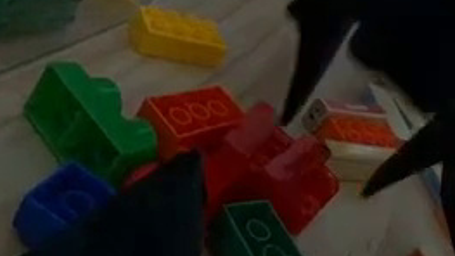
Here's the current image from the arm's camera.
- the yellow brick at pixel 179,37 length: 2.8 in
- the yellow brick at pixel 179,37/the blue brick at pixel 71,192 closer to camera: the blue brick
